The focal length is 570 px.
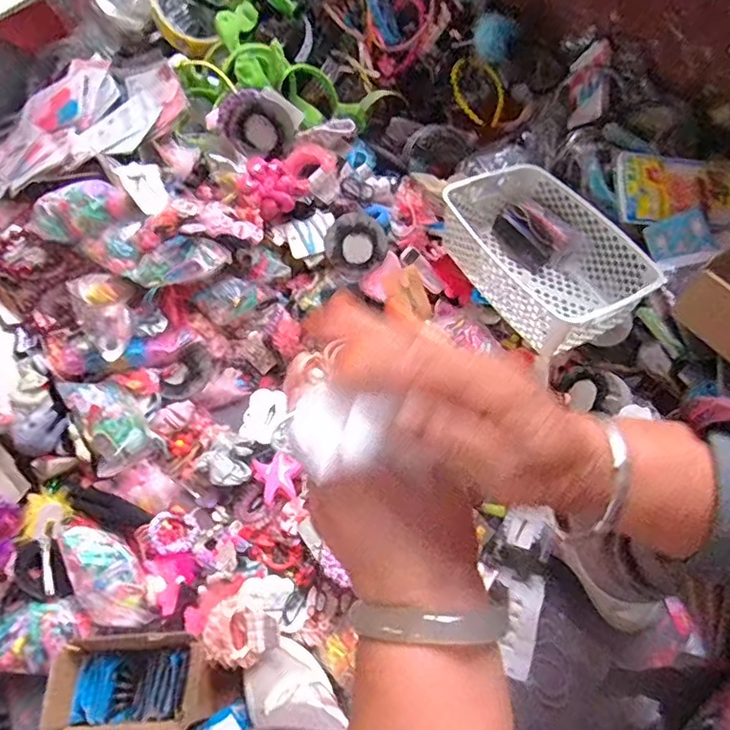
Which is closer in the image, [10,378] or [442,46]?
[10,378]

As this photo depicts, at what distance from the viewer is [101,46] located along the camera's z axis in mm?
1020

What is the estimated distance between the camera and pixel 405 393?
0.775 feet

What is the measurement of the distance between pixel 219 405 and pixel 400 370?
0.663 meters

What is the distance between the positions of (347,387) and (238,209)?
0.670 metres

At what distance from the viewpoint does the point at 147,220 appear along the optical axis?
0.784 metres

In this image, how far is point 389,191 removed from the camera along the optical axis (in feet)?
2.982

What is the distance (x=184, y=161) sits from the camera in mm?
870

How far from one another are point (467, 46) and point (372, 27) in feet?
0.606

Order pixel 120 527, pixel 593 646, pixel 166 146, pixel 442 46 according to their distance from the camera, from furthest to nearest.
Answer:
pixel 442 46 > pixel 166 146 > pixel 120 527 > pixel 593 646

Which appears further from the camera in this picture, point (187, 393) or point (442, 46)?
point (442, 46)

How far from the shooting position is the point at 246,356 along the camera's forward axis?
0.883 meters

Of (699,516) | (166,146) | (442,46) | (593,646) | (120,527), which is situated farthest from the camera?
(442,46)

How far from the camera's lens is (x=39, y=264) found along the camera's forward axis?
31.88 inches

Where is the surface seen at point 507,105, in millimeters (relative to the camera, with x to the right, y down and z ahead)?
(282, -512, 1097)

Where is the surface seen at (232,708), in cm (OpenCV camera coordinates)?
(-15.7, 40.9, 68.9)

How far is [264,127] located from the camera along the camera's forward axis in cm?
84.5

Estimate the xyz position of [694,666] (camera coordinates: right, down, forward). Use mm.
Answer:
(220, 201, 372)

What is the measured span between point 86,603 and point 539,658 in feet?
1.819

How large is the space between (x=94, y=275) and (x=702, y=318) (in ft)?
2.630

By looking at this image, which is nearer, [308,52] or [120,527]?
[120,527]

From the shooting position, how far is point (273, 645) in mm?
664

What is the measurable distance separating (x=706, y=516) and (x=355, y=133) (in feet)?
2.659
